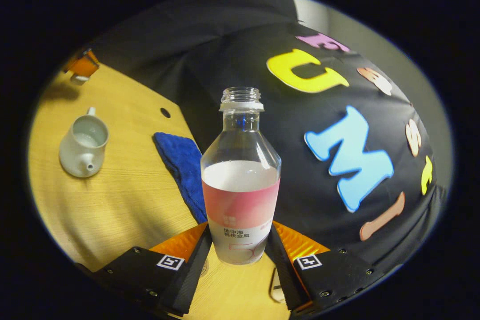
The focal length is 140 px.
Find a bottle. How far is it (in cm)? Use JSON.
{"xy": [241, 161], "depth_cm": 8.0}
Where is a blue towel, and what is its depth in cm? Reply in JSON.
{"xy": [178, 149], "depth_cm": 35.4}
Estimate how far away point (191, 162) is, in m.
0.360
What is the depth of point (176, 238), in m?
0.094
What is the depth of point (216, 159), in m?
0.083
